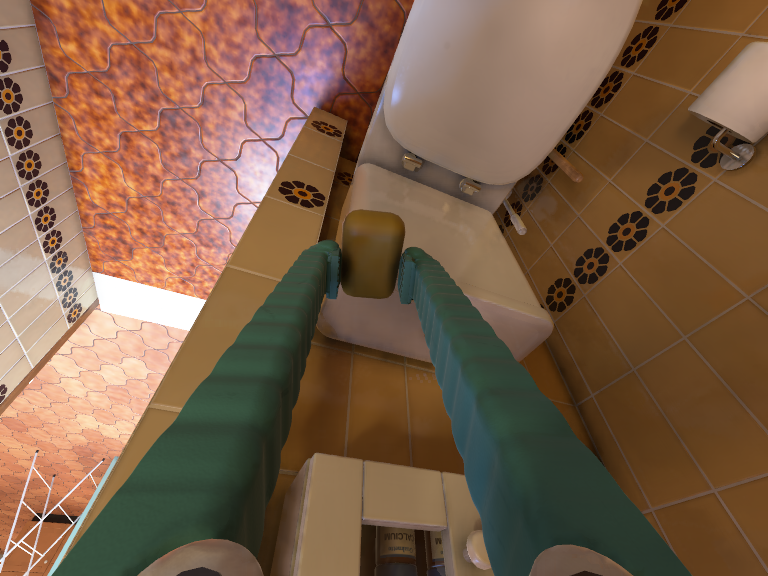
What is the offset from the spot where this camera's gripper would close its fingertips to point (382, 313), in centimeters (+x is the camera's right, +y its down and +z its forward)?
(1.0, 5.5, 20.9)

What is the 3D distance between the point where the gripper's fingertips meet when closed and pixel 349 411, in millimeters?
281

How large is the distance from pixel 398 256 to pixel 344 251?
0.048 metres

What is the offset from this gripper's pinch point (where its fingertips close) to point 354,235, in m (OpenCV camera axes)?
(-0.012, -0.028, -0.030)

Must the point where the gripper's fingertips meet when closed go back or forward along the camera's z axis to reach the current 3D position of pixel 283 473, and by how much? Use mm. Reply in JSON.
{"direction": "forward", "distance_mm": 102}

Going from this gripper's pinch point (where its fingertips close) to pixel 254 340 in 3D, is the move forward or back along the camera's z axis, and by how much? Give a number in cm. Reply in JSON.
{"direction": "back", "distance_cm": 18.5}

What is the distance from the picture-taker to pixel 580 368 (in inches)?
28.30

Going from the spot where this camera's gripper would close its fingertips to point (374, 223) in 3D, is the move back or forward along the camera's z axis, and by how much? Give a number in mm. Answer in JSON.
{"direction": "back", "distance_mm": 32}

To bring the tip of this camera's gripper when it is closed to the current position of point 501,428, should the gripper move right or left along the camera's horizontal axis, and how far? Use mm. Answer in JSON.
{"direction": "right", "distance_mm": 43}

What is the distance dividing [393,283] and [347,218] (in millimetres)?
76

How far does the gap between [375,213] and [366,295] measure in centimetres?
8.1

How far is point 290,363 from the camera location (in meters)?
0.110

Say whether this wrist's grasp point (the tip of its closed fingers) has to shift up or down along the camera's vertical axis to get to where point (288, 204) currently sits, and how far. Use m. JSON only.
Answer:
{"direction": "up", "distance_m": 0.136}

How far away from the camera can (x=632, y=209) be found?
2.326ft

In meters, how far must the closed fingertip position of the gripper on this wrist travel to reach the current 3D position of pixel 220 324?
0.197

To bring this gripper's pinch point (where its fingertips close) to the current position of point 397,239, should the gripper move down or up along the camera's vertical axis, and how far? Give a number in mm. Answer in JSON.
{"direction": "up", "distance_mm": 25}

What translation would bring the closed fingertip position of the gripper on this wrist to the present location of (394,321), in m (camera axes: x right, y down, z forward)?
(0.029, 0.069, 0.222)

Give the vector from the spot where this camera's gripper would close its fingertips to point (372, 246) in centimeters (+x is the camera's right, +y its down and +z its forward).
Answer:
(0.3, -1.9, -2.4)

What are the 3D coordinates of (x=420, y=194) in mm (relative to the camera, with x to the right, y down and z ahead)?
(78, -200, 708)

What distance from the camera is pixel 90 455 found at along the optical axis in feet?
9.269
